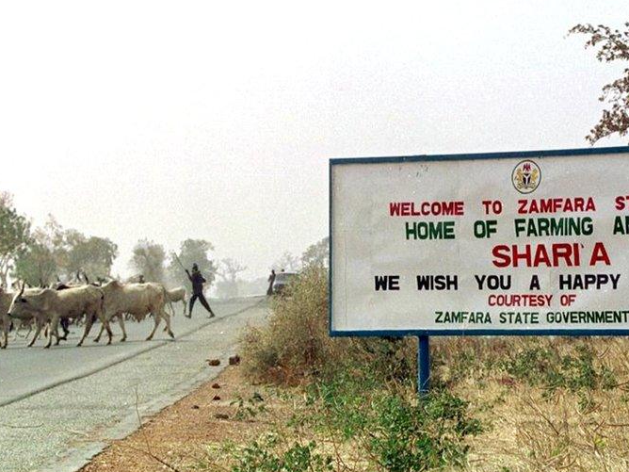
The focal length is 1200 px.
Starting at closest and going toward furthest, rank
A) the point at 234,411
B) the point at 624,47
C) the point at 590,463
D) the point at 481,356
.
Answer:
the point at 590,463 → the point at 234,411 → the point at 481,356 → the point at 624,47

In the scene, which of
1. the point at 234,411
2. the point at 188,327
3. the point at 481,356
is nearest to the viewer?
the point at 234,411

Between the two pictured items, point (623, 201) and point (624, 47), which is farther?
point (624, 47)

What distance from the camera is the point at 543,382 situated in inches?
481

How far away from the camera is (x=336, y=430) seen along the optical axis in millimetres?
9572

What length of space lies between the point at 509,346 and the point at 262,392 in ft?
11.7

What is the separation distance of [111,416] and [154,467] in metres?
3.73

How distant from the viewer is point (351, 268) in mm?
10430

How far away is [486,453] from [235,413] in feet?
14.9

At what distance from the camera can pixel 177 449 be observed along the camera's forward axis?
10004mm

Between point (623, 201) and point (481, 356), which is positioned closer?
point (623, 201)

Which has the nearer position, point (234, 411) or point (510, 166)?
point (510, 166)

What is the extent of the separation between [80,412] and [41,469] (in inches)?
162

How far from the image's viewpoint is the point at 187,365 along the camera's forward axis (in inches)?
810

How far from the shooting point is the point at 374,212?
10.4 meters

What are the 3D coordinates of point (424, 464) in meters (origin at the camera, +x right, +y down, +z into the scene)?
(0.70, 1.47, 7.78)

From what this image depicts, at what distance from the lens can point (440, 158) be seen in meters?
10.3

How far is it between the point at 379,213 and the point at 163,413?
13.3ft

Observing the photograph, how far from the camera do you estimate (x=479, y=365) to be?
559 inches

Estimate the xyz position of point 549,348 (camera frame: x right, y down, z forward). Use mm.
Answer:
(3008, 1436, 15551)

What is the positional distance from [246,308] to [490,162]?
50.5 metres

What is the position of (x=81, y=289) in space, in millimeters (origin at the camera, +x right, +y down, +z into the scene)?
(-6186, 1426, 31706)

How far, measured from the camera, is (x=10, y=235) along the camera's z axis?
77.1m
